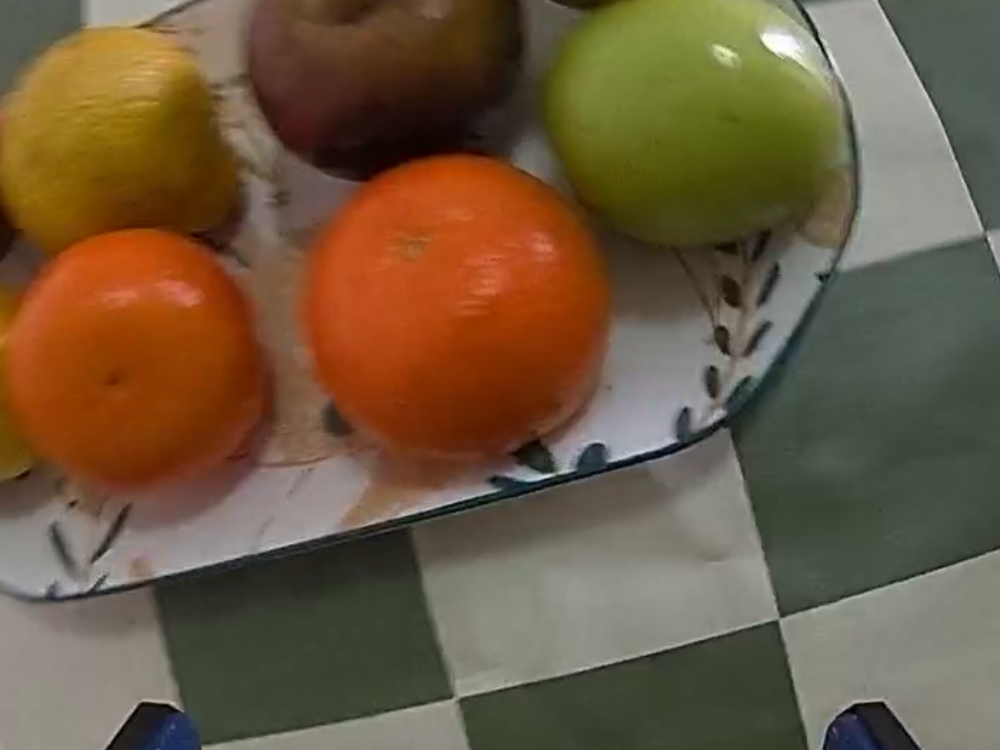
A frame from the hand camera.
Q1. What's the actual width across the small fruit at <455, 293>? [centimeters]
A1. 6.1 cm.

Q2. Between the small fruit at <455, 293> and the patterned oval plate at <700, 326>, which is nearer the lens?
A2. The small fruit.

